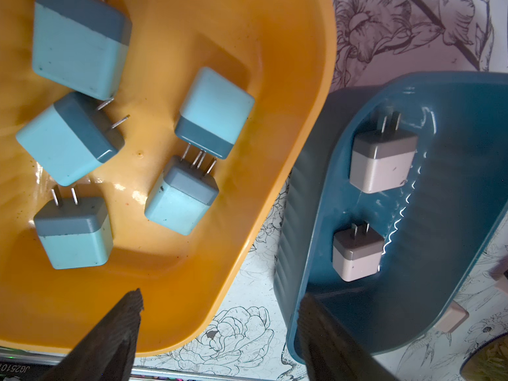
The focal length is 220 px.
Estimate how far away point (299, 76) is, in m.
0.127
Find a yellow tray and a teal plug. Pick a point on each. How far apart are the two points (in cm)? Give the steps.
Yellow tray: at (263, 34), depth ≈ 14.9 cm
Teal plug: at (73, 227), depth ≈ 15.6 cm
Difference across the image ≈ 18.2 cm
Depth difference = 15.6 - 14.9 = 0.7 cm
Total distance = sqrt(difference across the image^2 + depth difference^2) = sqrt(18.2^2 + 0.7^2) = 18.2 cm
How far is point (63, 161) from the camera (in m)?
0.138
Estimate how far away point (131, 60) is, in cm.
14.8
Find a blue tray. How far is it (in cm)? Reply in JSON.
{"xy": [475, 115], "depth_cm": 17.7}
